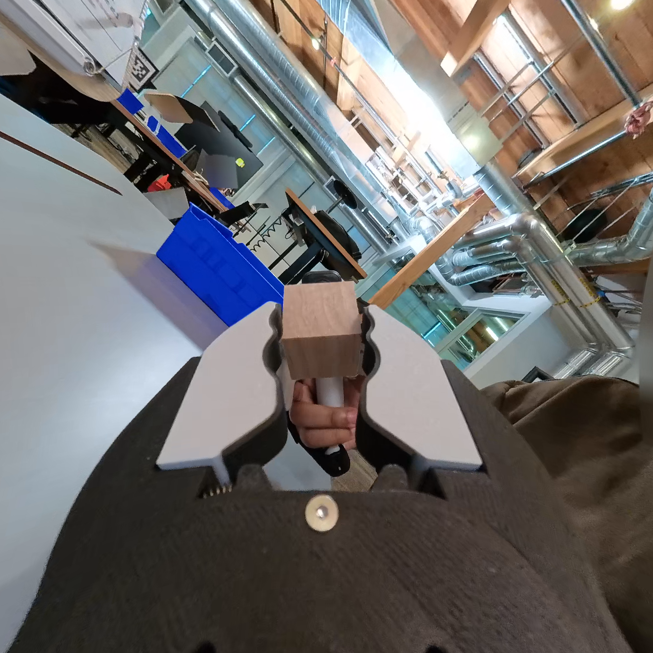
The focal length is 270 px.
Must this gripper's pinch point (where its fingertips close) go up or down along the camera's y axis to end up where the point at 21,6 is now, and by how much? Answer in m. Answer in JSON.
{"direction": "up", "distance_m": 0.202}

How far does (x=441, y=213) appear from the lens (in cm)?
408.2

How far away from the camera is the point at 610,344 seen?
100.20 inches

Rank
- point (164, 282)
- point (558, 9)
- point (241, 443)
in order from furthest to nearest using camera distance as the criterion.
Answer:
1. point (558, 9)
2. point (164, 282)
3. point (241, 443)

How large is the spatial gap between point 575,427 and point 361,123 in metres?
5.629

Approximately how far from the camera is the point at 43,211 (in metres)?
0.286

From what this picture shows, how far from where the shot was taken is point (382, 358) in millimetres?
93

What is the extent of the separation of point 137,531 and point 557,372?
3.773 m

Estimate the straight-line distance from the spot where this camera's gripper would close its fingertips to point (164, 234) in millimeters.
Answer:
579

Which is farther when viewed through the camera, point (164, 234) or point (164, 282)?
point (164, 234)

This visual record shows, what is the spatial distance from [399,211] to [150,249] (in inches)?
190.60

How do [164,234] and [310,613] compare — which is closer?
[310,613]

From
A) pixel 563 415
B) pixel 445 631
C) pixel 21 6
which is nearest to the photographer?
pixel 445 631

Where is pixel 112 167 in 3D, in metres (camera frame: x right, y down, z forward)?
(-0.512, -0.381, 0.656)

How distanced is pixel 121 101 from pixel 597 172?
3924 mm

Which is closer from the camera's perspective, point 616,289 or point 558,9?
point 558,9

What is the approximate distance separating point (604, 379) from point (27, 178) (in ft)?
2.406

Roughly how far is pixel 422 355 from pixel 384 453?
3.8cm

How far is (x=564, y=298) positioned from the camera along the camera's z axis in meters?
2.582

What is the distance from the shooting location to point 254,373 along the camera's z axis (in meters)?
0.086

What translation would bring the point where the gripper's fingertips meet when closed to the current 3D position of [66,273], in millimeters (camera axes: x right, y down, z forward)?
(-230, -38, 99)

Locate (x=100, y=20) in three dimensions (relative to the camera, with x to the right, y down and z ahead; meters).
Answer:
(-0.201, -0.272, 0.244)

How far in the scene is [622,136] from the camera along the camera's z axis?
171.0 cm

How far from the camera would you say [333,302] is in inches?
5.24

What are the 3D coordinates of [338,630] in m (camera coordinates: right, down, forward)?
(0.002, 0.042, 0.038)

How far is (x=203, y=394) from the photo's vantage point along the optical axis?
7.9cm

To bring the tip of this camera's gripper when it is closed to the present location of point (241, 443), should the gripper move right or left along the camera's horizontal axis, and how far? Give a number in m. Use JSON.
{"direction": "left", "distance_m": 0.019}
